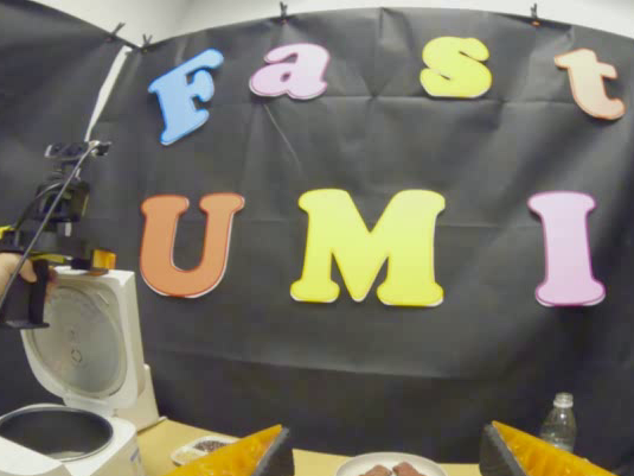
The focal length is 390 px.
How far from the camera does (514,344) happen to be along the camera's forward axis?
0.720m

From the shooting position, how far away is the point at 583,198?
0.744 m

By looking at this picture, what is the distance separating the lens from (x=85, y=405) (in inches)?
18.28

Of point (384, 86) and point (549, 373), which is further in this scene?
point (384, 86)

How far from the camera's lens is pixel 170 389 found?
884mm

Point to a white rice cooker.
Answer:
(39, 455)

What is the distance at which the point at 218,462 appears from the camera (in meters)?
0.108

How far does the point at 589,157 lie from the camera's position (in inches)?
30.08

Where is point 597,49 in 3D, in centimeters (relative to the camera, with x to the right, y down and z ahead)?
(82.3, -72.9, 81.3)

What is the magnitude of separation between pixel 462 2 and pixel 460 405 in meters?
1.352

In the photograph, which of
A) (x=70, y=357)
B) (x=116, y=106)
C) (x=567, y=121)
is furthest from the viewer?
(x=116, y=106)

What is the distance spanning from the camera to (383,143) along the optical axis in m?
0.912

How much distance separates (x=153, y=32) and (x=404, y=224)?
1272 millimetres

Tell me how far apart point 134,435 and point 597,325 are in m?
0.952

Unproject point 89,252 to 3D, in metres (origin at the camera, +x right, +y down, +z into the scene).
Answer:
(-0.289, 0.010, 0.418)

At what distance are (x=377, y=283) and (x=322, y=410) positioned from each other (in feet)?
1.175

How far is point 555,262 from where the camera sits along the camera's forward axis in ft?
2.400

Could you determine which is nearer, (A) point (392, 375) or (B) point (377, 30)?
(A) point (392, 375)
